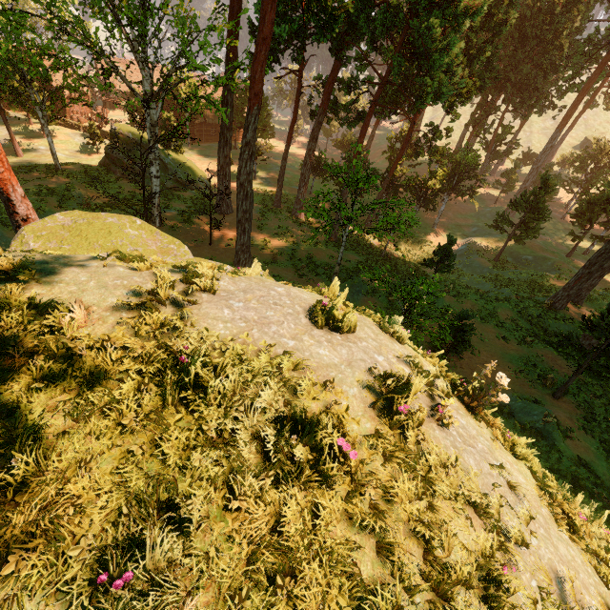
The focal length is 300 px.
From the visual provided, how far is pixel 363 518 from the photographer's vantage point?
2.42m

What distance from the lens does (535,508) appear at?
351 centimetres

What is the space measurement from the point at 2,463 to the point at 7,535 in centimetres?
52

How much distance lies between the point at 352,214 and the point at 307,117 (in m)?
69.3

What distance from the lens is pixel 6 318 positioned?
288 centimetres

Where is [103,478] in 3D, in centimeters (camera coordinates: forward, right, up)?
(215, -142, -122)

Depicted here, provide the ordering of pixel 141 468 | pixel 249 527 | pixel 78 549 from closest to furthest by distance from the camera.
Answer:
pixel 78 549 < pixel 249 527 < pixel 141 468

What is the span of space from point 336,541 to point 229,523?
0.78m

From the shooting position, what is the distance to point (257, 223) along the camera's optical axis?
85.6 ft

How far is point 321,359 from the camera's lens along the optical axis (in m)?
3.63

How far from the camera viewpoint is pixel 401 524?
2436 millimetres

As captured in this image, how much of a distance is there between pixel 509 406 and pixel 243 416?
1526 cm

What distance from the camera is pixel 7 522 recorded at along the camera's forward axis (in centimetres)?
185

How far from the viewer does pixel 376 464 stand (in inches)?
108

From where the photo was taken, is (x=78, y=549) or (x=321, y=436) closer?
(x=78, y=549)

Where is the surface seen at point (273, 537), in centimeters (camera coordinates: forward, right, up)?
(207, -22, -157)

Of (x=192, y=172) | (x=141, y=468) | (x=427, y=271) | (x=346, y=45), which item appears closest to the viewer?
(x=141, y=468)

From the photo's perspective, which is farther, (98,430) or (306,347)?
(306,347)

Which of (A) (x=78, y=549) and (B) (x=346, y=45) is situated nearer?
(A) (x=78, y=549)

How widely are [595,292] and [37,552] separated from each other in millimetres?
33671

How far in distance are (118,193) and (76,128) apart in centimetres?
2706

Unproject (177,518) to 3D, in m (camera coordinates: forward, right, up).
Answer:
(2.00, -0.84, -1.40)

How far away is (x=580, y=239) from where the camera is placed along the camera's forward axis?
30.5 meters
